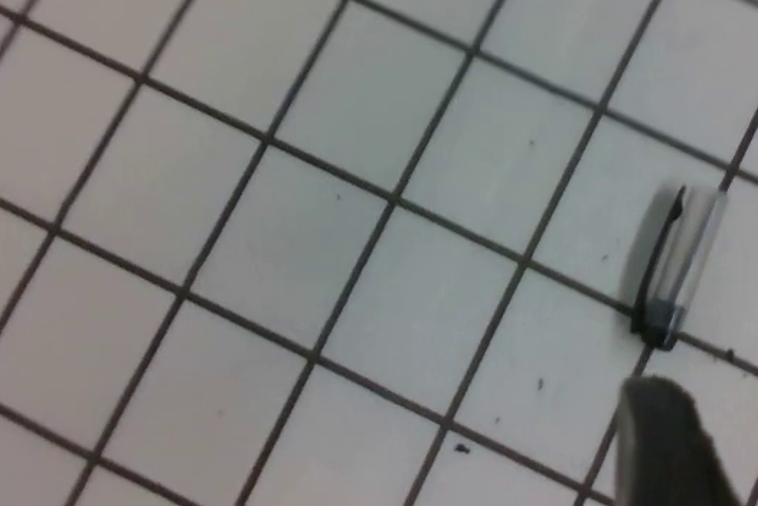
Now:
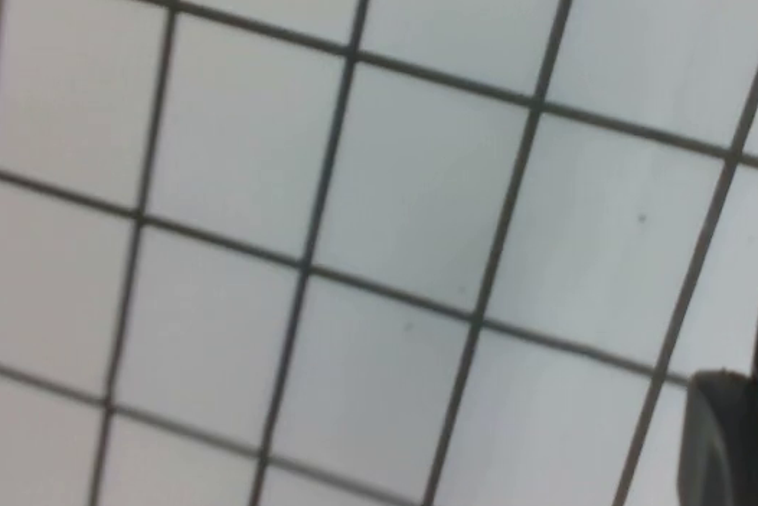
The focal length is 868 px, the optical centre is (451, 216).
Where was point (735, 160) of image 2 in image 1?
[601, 112]
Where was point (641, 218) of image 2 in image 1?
[531, 142]
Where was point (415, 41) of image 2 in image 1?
out of view
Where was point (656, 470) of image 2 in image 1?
[508, 334]
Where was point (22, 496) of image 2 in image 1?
out of view
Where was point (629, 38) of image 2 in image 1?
[543, 20]
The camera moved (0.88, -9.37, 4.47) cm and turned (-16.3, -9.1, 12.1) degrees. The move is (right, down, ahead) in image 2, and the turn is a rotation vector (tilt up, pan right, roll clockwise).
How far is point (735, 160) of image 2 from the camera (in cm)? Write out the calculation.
In image 1: (601, 112)
Lens distortion: small
Corrected for the turn = (601, 112) rotated by (16.3, 9.1, -12.1) degrees = (711, -214)
Disparity in y = -214 − 160 = -374 px
Pixels from centre = -214 − 216 = -430 px
Depth = (focal length × move down − pixels from centre × move ahead) / disparity = (868 × (-9.37) − (-430) × 4.47) / (-374) = (-8133.16 − (-1922.1)) / (-374) = -6211.06 / (-374) = 16.6 cm
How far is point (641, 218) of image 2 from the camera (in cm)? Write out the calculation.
In image 1: (531, 142)
Lens distortion: small
Corrected for the turn = (531, 142) rotated by (16.3, 9.1, -12.1) degrees = (637, -157)
Disparity in y = -157 − 218 = -375 px
Pixels from centre = -157 − 216 = -373 px
Depth = (focal length × move down − pixels from centre × move ahead) / disparity = (868 × (-9.37) − (-373) × 4.47) / (-375) = (-8133.16 − (-1667.31)) / (-375) = -6465.85 / (-375) = 17.2 cm
